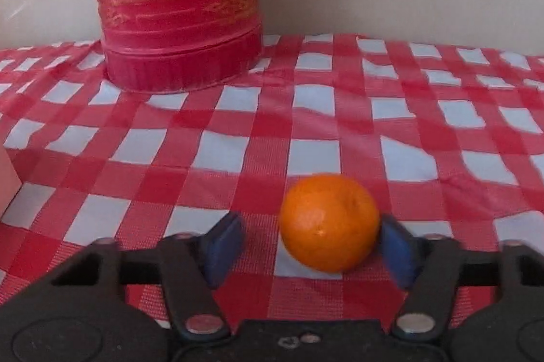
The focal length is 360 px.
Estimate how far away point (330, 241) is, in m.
0.129
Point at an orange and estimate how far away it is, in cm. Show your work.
Position in the image: (329, 217)
Edge pixels: (281, 208), (377, 236)
Apparent size = √((377 - 281)² + (236 - 208)²) = 100 px
True size ≈ 3.9 cm
Distance from the camera = focal length × true size / apparent size = 360 × 3.9 / 100 = 14.0 cm
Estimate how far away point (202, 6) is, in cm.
24.0
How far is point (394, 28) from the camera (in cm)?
38.0
